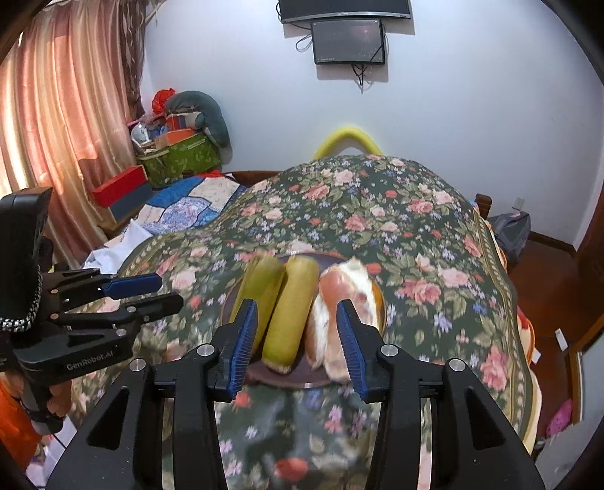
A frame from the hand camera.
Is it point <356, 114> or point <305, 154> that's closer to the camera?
point <356, 114>
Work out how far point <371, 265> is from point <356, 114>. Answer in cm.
120.7 cm
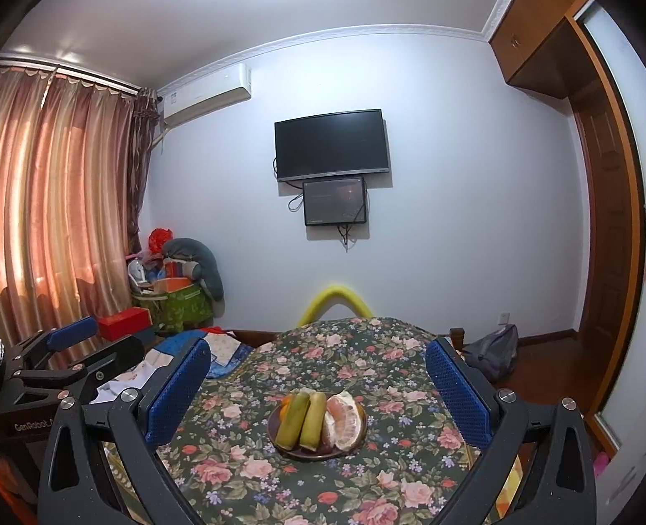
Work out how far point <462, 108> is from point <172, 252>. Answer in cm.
237.4 cm
